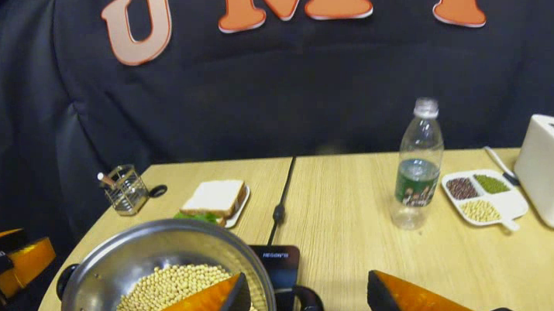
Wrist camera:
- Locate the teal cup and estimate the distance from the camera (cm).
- Teal cup not visible
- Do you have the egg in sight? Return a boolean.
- False
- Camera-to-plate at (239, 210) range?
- 44.4 cm
